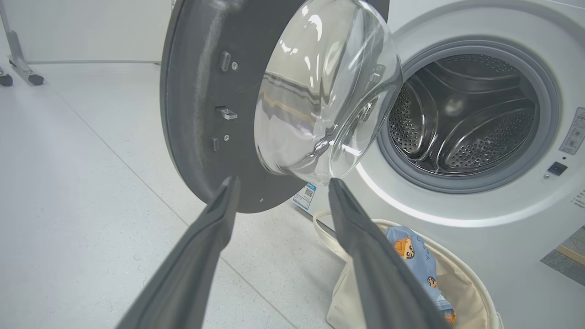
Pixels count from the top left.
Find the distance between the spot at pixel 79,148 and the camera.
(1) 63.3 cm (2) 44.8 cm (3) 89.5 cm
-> (3)
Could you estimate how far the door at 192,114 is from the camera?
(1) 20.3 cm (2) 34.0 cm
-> (1)
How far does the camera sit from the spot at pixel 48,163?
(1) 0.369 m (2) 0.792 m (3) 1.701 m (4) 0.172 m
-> (2)
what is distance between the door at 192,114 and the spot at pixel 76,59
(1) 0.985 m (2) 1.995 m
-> (2)
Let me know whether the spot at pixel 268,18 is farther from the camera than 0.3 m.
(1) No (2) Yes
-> (1)
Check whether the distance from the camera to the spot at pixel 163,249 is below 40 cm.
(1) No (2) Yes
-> (1)
